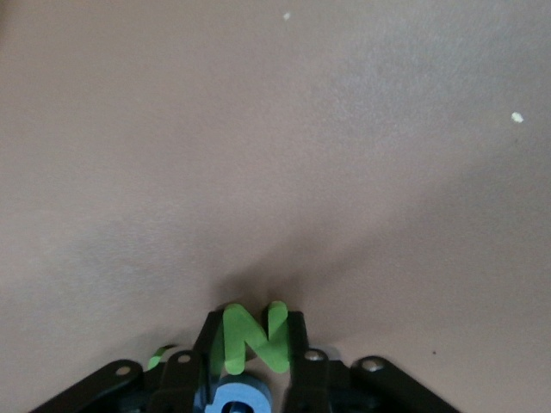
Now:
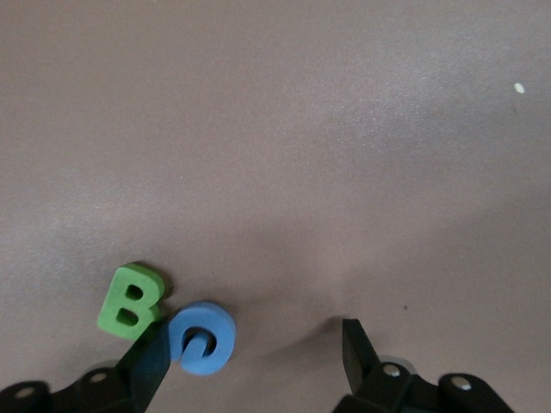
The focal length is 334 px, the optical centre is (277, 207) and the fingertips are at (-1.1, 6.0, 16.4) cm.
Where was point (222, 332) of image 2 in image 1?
[258, 405]
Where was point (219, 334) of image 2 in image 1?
[256, 406]
